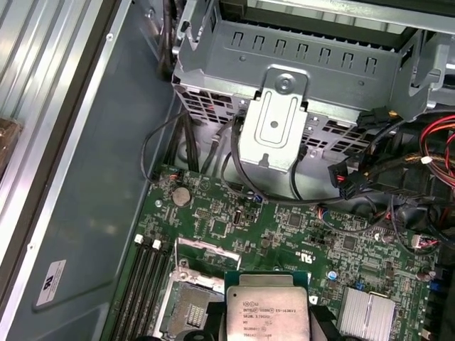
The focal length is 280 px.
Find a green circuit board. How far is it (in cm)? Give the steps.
Location: (275, 237)
Opposite edges: (153, 186), (426, 300)
Size in pixels = √((426 - 153)² + (300 - 186)²) = 296 px
Real size ≈ 26.6 cm
Distance = focal length × real size / size in pixels = 280 × 26.6 / 296 = 25.2 cm
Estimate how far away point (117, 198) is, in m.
0.218
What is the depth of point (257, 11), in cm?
20.2
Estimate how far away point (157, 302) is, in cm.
25.7
